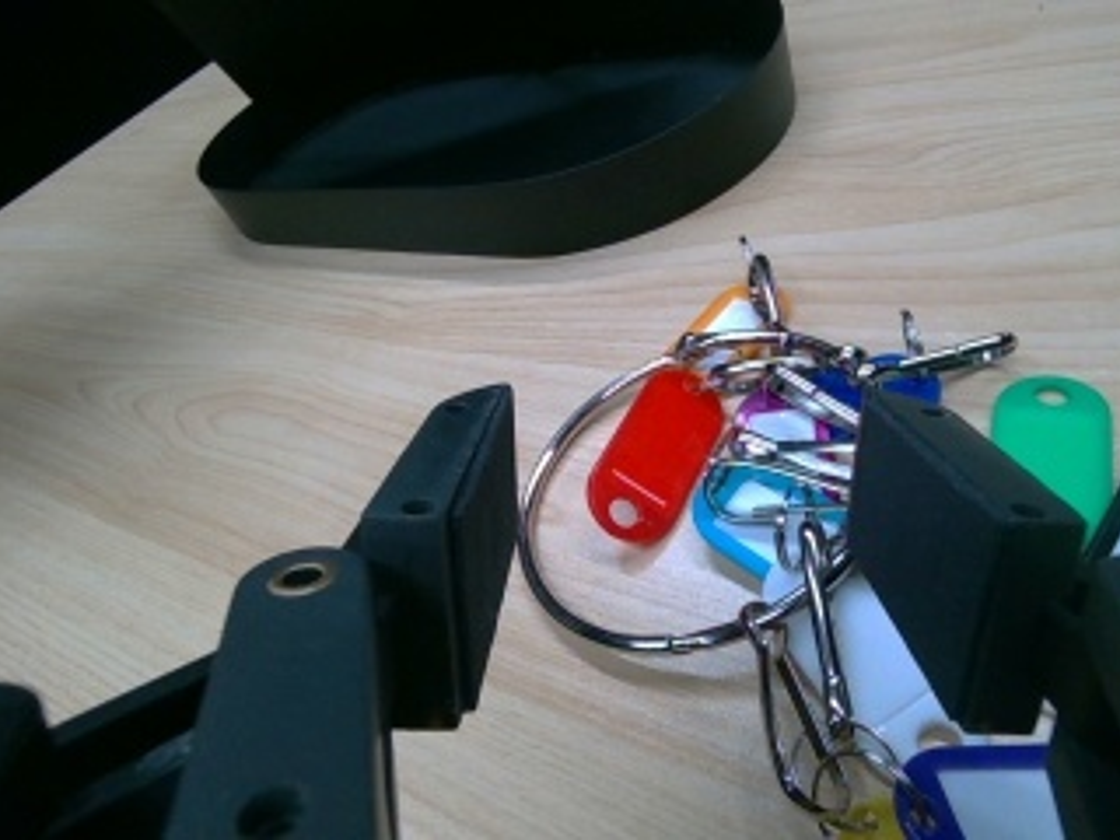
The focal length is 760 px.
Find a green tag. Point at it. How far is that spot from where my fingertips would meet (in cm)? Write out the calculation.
Where the fingertips would meet: at (681, 464), depth ≈ 11.2 cm
Green tag: at (1051, 414), depth ≈ 15.7 cm
Forward = object depth − fingertip depth = 15.7 − 11.2 = 4.5 cm
Right of the fingertips ≈ 8.0 cm
Down from the fingertips ≈ -0.8 cm
Straight-line distance = √(forward² + right² + down²) = √(4.5² + 8.0² + (-0.8)²) = 9.2 cm
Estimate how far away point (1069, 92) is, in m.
0.24
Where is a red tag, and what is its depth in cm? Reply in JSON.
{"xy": [652, 463], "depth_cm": 17.3}
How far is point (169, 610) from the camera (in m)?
0.20
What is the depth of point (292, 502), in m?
0.22
